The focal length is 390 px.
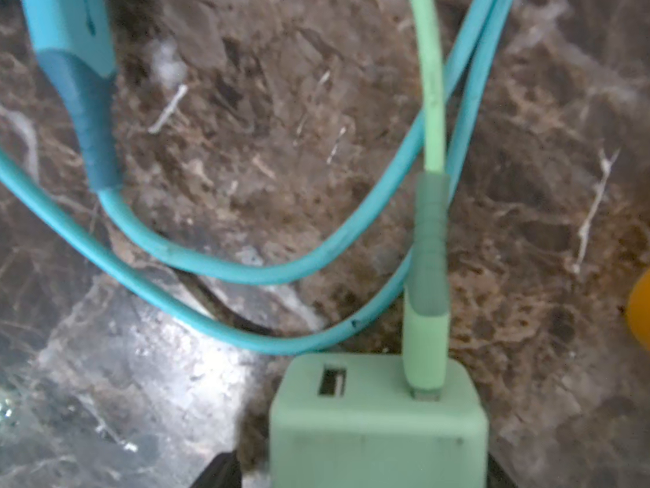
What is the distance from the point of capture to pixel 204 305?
0.094m

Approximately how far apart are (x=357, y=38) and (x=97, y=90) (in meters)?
0.050

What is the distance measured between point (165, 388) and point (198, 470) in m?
0.023

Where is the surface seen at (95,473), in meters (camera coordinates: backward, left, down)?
(-0.108, 0.061, 0.057)

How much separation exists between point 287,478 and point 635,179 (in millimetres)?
89

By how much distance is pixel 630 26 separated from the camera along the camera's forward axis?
0.236ft

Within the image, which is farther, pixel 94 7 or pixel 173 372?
pixel 173 372

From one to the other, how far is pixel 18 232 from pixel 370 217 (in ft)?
0.272

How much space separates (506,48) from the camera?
0.076 meters

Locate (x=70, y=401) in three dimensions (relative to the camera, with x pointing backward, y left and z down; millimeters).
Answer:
(-104, 65, 38)

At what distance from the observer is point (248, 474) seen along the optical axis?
0.334 feet

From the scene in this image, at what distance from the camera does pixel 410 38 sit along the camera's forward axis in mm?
78

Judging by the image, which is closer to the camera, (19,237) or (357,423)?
(357,423)

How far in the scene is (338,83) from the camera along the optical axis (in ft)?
0.266

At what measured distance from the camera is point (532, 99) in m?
0.077

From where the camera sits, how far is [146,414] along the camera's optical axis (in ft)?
0.335

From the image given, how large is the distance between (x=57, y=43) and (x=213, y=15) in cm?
2.8

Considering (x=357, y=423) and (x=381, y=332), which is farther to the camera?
(x=381, y=332)

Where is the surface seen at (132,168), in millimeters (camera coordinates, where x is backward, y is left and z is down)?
(-90, 42, -16)

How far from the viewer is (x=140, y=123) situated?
0.289 feet

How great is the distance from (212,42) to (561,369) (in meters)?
0.103
